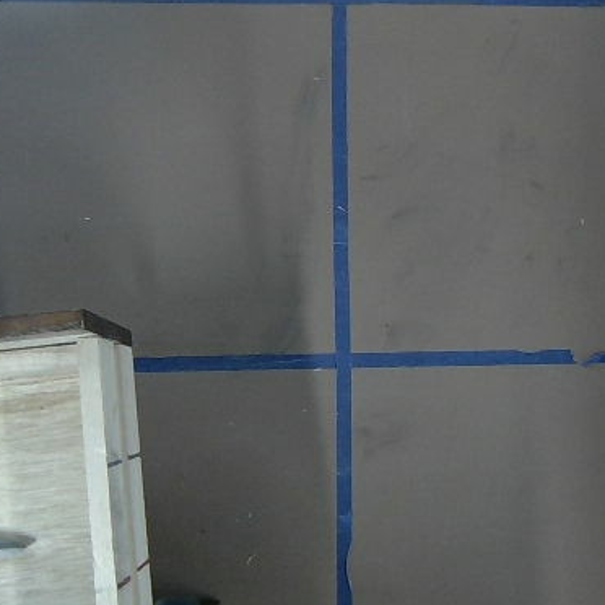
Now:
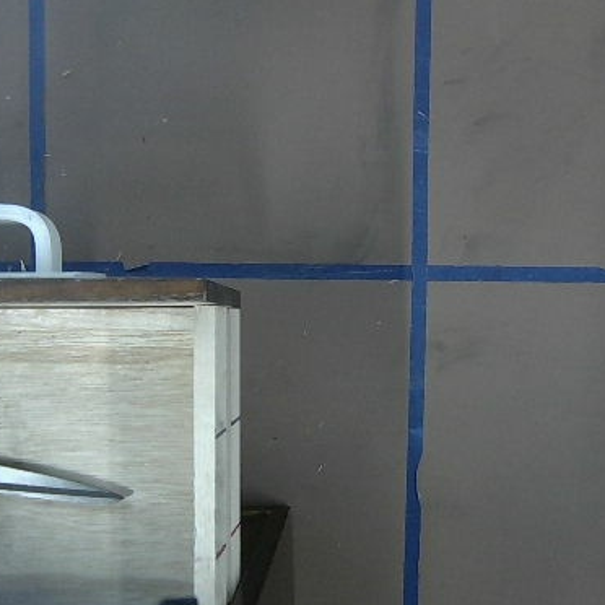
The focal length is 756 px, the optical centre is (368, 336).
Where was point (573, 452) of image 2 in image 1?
[500, 532]
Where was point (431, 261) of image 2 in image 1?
[355, 348]
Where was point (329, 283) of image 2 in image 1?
[254, 374]
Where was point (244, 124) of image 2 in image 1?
[167, 220]
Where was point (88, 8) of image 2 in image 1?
[10, 112]
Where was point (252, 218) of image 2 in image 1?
[176, 312]
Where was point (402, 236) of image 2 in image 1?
[325, 325]
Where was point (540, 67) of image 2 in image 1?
[452, 162]
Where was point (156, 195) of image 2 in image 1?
[79, 292]
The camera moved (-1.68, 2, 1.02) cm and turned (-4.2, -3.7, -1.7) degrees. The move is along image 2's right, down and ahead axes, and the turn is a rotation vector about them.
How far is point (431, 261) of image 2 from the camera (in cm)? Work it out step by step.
Match in image 1: (355, 348)
Lens distortion: small
Without the rotation = (355, 348) rotated by (4.2, 3.7, 1.7) degrees = (404, 293)
Disparity in y = 293 − 261 = 32 px
Pixels from centre = 293 − 336 = -43 px
Depth = (focal length × move down − pixels from centre × move ahead) / disparity = (756 × 2 − (-43) × 1.02) / 32 = (1512 − (-43.86)) / 32 = 1555.86 / 32 = 48.6 cm
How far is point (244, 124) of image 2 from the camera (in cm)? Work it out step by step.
Match in image 1: (167, 220)
Lens distortion: small
Without the rotation = (167, 220) rotated by (4.2, 3.7, 1.7) degrees = (220, 159)
Disparity in y = 159 − 124 = 35 px
Pixels from centre = 159 − 336 = -177 px
Depth = (focal length × move down − pixels from centre × move ahead) / disparity = (756 × 2 − (-177) × 1.02) / 35 = (1512 − (-180.54)) / 35 = 1692.54 / 35 = 48.4 cm
